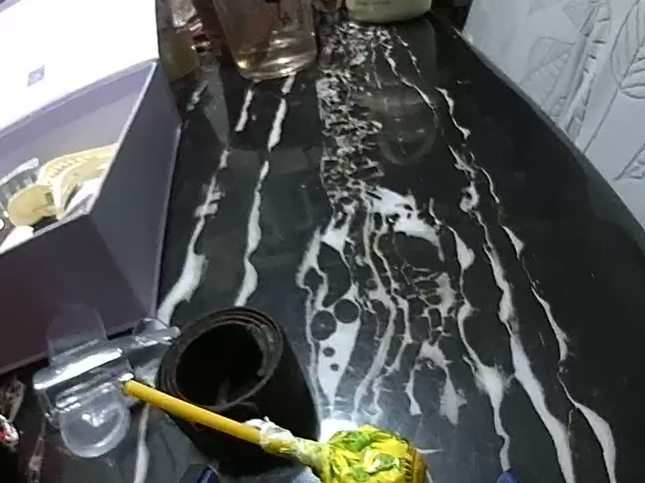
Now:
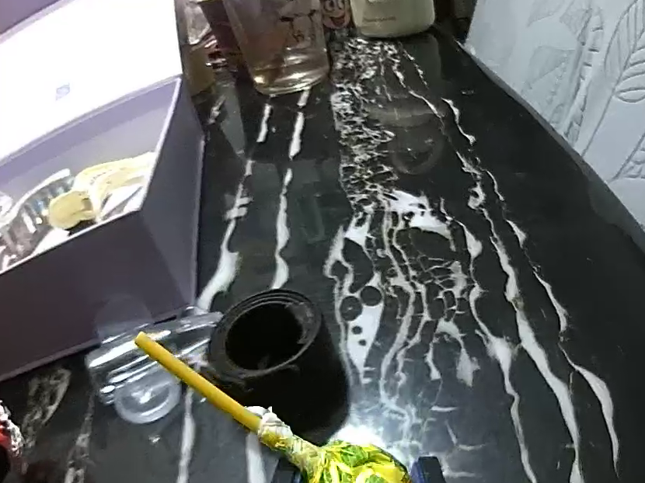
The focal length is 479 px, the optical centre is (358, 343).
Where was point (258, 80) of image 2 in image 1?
[241, 64]
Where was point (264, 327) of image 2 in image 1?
[221, 352]
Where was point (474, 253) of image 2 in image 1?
[465, 264]
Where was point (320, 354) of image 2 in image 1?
[282, 386]
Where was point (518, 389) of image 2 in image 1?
[509, 429]
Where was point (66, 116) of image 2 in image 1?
[38, 102]
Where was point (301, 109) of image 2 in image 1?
[284, 96]
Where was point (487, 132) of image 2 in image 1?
[483, 126]
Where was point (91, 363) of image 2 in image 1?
[37, 385]
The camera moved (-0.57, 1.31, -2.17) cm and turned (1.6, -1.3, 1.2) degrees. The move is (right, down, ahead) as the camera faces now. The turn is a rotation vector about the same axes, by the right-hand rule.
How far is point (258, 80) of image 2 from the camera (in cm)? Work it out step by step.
Match in image 1: (241, 64)
Lens distortion: too large to triangulate
Estimated depth ≈ 39.1 cm
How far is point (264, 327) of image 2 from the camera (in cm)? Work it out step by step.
Match in image 1: (221, 352)
Lens distortion: small
With the camera's turn undone = (221, 352) rotated by (-1.6, 1.3, -1.2) degrees = (233, 368)
Parallax in y = 368 - 327 = 41 px
Pixels from centre = 368 - 343 = 25 px
Depth = (focal length · move down - pixels from centre · move ahead) / parallax = (479 · 1.31 - 25 · (-2.17)) / 41 = (627.49 - (-54.25)) / 41 = 681.74 / 41 = 16.6 cm
